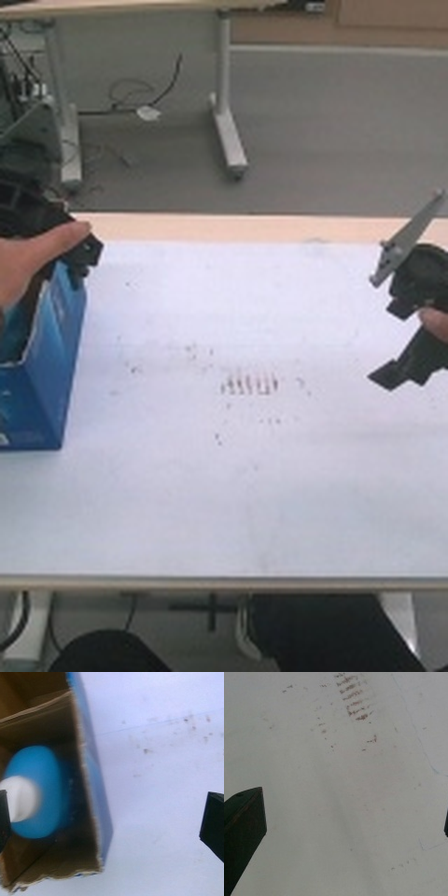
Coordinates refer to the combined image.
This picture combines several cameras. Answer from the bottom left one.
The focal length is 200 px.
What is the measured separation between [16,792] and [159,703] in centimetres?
27.3

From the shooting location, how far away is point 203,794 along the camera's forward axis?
1.071ft

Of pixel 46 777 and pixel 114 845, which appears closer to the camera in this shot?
pixel 46 777

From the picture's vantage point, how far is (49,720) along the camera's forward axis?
205 millimetres

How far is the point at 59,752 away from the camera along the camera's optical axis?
30.8 centimetres

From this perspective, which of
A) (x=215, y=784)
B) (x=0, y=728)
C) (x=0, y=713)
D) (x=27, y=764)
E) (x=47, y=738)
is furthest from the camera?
(x=215, y=784)

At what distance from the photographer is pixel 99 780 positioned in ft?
0.95

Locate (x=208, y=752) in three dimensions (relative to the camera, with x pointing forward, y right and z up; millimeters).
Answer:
(327, 143, 47)

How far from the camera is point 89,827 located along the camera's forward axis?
0.32 metres

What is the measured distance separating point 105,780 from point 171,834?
130 millimetres

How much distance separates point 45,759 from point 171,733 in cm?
22.3

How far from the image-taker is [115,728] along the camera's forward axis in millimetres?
330

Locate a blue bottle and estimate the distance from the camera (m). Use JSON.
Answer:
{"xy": [47, 793], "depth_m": 0.162}

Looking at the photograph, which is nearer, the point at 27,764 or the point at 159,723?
the point at 27,764

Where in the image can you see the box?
(91, 779)

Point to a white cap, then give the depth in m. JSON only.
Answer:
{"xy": [21, 797], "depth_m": 0.137}

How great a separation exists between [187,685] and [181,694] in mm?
16

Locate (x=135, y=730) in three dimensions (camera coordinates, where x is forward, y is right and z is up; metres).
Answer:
(0.329, 0.036, 0.085)

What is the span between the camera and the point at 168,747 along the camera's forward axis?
32.8 cm

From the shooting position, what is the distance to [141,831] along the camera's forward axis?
32.7 cm
